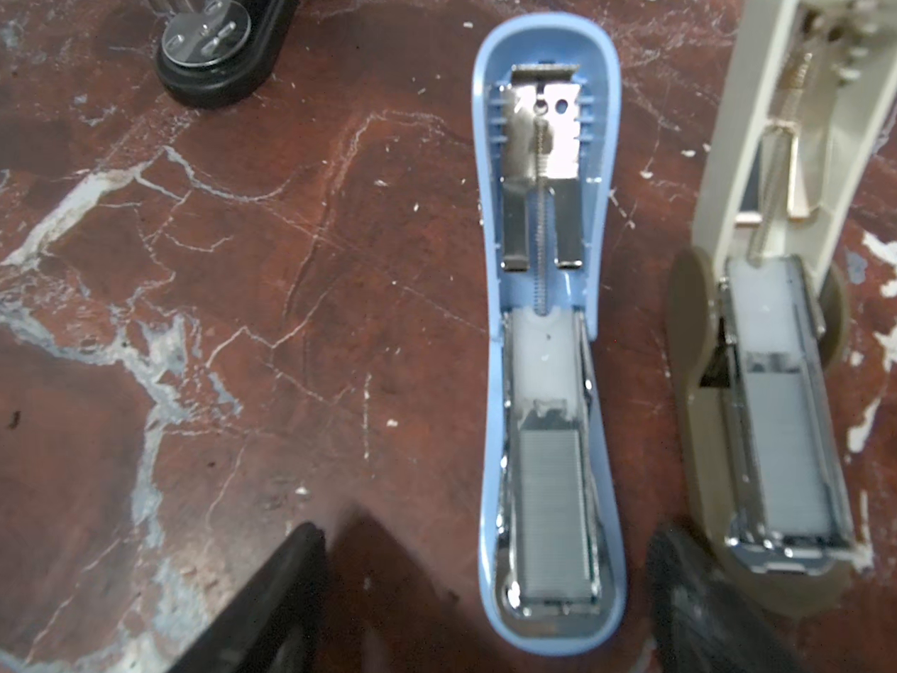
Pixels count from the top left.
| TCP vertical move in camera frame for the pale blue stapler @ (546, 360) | Up |
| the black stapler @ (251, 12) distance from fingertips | 6.6 inches |
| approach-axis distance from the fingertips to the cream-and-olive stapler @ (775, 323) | 0.8 inches |
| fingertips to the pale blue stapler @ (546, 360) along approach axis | 0.8 inches |
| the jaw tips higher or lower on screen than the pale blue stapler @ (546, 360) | Lower |
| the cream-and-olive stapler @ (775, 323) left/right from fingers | 2.4 inches to the right |
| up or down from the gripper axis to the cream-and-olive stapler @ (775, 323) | Up |
